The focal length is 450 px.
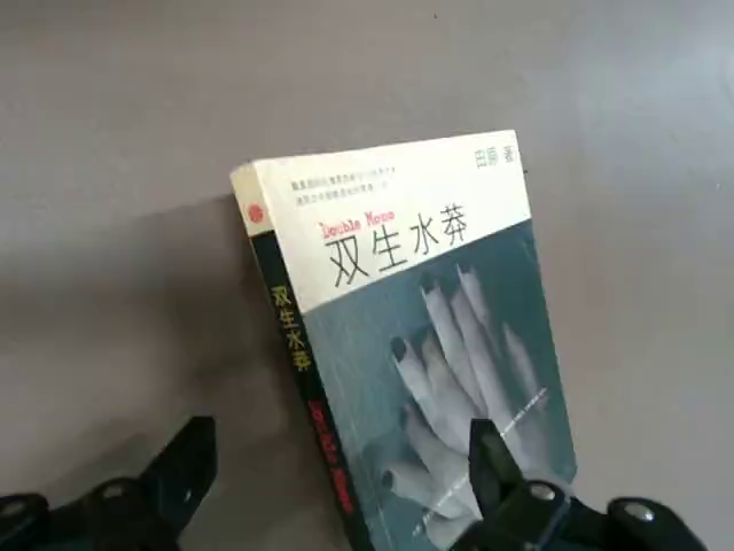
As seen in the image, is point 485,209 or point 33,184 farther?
point 485,209

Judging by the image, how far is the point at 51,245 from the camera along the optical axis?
0.451ft

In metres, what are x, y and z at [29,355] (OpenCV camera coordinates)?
(-0.103, 0.022, 0.134)

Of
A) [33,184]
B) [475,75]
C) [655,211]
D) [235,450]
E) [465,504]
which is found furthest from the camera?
[655,211]

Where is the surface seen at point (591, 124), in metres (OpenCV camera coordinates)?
(0.158, -0.112, 0.314)

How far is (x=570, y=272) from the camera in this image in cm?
29.7

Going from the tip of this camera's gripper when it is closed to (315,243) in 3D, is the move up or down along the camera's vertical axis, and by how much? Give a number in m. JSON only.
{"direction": "up", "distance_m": 0.063}

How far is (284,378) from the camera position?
0.18 metres

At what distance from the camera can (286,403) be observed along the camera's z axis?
18.1 centimetres

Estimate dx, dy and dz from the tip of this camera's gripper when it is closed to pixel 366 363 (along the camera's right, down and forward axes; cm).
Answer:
(0.7, -2.1, 0.5)

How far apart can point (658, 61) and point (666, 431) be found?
0.32 metres

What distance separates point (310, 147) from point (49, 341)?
0.12 metres

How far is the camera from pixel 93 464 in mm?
143

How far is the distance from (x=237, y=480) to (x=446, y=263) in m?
0.12

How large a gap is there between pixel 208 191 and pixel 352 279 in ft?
0.21

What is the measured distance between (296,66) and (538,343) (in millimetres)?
188

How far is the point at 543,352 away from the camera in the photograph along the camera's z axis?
25.2cm

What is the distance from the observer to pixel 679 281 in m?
0.39

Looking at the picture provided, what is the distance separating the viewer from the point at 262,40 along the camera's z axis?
0.580 feet

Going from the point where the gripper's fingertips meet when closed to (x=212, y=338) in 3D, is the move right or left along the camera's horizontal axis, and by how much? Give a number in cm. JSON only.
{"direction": "left", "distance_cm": 5.0}

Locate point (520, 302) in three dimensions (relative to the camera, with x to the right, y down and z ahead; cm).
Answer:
(8.1, 1.1, 23.8)

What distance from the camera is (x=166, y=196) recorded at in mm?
156

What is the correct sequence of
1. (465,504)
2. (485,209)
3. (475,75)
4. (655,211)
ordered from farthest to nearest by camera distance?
(655,211), (475,75), (485,209), (465,504)

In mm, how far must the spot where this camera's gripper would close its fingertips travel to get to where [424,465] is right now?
43

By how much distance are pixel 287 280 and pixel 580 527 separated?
10.0 cm

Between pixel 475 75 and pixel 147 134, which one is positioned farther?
pixel 475 75

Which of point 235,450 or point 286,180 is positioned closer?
point 286,180
